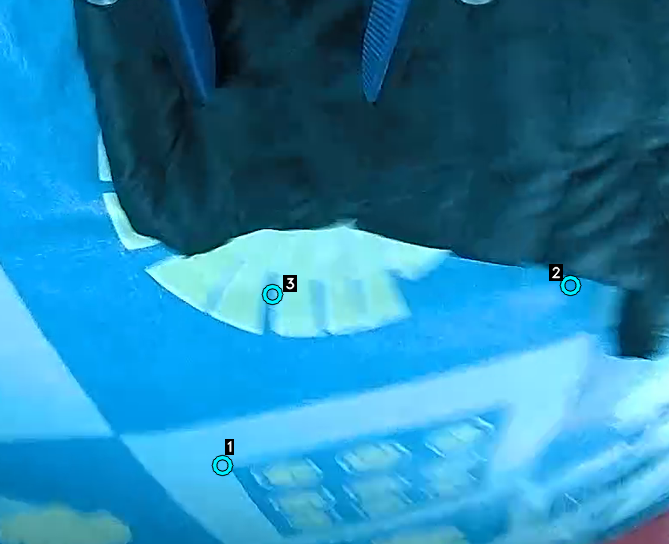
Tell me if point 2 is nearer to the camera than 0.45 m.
yes
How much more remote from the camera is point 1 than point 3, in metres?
approx. 0.077 m
